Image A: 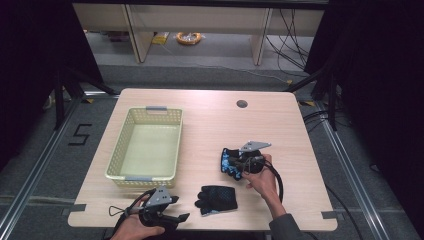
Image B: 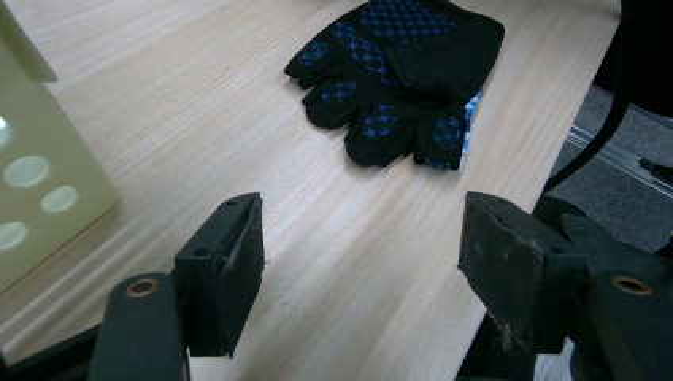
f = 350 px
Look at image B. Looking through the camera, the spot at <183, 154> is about fourteen centimetres away.
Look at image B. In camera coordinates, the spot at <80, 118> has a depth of fourteen centimetres.
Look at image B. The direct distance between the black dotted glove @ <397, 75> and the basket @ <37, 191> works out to fourteen centimetres.
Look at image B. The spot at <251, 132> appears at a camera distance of fifteen centimetres.
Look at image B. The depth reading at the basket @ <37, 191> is nine centimetres.
